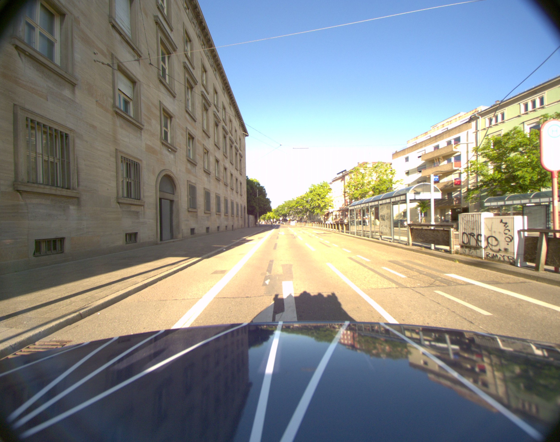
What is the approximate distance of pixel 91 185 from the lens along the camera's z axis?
306 inches

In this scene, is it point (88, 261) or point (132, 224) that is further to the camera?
point (132, 224)

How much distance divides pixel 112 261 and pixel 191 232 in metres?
8.59

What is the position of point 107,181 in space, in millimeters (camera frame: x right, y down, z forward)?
(-7457, -1785, 8456)

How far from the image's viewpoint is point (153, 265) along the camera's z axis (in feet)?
24.1

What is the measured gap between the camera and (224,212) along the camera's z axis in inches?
990

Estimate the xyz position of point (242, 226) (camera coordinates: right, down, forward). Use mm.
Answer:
(-7141, 603, 36812)

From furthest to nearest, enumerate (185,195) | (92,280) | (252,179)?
(252,179)
(185,195)
(92,280)

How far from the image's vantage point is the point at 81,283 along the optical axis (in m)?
5.19

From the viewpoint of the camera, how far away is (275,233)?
2408 centimetres

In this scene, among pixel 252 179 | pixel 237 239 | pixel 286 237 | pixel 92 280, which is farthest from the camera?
pixel 252 179

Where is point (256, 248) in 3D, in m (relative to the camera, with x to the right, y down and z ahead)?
(-1.52, 1.53, 12.14)

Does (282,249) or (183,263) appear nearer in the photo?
(183,263)

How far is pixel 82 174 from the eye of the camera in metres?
7.45

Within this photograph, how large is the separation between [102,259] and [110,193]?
283 cm

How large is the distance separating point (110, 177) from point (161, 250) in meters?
4.10

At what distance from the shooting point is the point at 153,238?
11348 millimetres

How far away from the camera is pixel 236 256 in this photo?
31.8 feet

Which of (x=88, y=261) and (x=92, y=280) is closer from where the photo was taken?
(x=92, y=280)

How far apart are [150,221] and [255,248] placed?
6.13 meters

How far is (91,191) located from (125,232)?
229cm

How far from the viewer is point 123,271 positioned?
21.1ft

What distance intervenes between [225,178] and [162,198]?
14.8m
